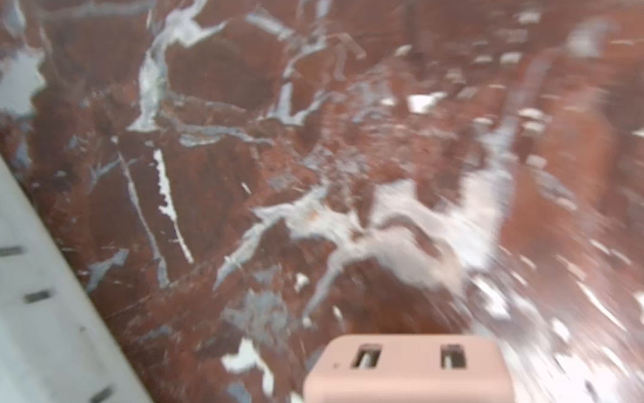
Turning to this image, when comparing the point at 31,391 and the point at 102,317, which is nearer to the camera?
the point at 31,391

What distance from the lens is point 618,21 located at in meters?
0.10

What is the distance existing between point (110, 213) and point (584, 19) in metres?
0.15

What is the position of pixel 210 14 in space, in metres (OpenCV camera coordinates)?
(-0.030, -0.051, 0.131)

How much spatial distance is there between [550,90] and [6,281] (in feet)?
0.49

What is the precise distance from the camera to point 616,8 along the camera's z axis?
0.337 ft

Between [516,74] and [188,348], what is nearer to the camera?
[516,74]

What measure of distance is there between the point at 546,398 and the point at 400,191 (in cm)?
7.3

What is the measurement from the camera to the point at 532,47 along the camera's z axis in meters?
0.11

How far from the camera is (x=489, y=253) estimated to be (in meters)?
0.11

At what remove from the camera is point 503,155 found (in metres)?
0.11

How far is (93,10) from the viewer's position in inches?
5.50

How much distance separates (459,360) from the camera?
79mm

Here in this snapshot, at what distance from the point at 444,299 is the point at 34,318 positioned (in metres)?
0.11

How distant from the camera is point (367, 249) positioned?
0.12 metres

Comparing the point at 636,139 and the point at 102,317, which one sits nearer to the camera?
the point at 636,139

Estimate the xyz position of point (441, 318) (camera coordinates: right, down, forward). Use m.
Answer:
(0.036, 0.033, 0.116)

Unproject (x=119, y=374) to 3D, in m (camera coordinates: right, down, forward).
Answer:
(-0.054, 0.045, 0.130)

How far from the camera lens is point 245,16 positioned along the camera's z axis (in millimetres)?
129

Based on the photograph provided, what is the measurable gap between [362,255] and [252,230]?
33mm

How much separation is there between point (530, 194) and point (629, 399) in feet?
0.21
